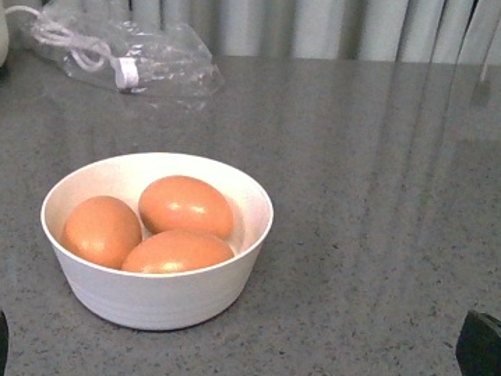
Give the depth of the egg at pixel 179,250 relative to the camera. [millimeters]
260
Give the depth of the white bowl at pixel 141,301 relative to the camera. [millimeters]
251
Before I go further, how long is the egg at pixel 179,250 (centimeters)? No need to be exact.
5
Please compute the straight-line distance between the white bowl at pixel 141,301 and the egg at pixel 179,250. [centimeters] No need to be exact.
3
